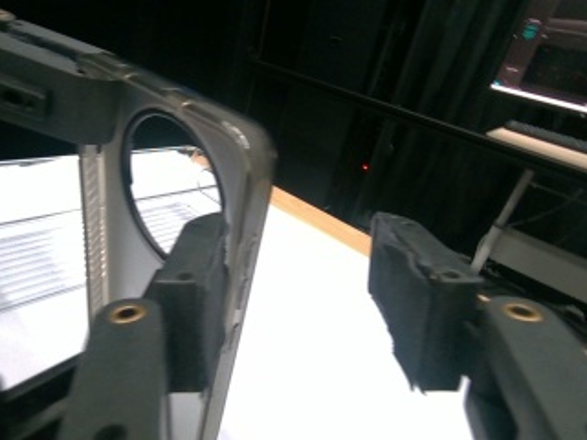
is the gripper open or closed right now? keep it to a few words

it's open

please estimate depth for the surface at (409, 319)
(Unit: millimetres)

About 83 mm.

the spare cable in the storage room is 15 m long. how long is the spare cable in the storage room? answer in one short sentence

the spare cable is 15 m long.

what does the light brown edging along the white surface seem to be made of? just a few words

it looks like wood

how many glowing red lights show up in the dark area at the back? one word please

one

